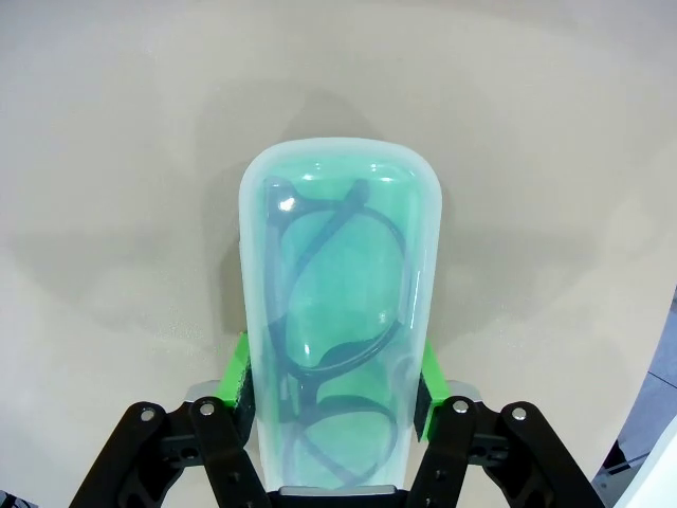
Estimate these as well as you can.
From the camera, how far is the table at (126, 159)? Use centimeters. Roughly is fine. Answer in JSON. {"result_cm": 13}
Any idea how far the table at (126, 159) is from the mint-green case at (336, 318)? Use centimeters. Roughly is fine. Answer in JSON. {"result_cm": 10}
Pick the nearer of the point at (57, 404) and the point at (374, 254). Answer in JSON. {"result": "point at (374, 254)"}
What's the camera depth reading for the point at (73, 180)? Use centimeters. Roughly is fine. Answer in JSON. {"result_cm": 13}
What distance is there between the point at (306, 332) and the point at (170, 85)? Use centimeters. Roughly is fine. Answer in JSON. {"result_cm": 10}
